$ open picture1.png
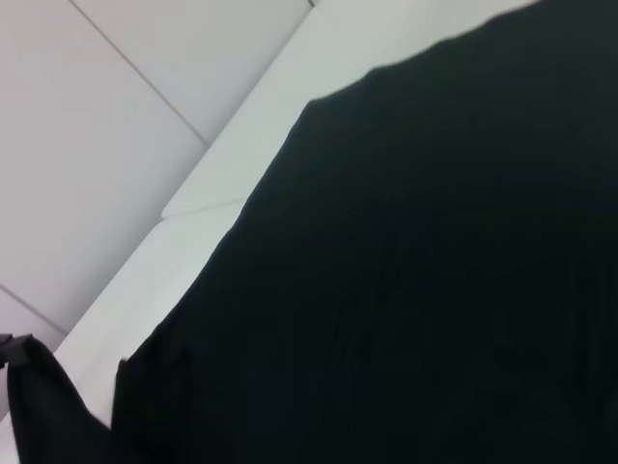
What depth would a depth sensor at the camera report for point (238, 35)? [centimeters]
108.3
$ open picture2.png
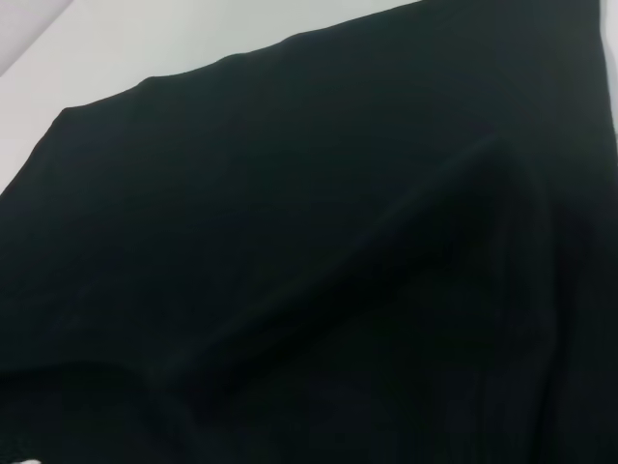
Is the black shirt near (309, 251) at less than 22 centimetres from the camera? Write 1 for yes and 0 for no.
0
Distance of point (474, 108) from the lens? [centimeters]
36.1
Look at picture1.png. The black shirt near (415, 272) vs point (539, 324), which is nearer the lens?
point (539, 324)
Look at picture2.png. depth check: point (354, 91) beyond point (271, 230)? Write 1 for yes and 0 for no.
1
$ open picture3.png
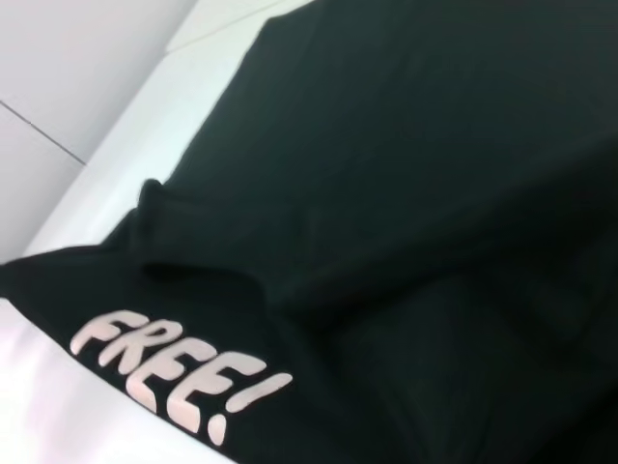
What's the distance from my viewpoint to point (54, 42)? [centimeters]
90.6
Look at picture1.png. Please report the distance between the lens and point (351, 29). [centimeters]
92.9
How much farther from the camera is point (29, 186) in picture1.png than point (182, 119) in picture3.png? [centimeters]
15.3
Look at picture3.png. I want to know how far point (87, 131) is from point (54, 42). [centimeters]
14.1
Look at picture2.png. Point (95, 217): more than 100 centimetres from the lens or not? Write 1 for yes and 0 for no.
0
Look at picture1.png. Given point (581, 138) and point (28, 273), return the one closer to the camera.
point (581, 138)
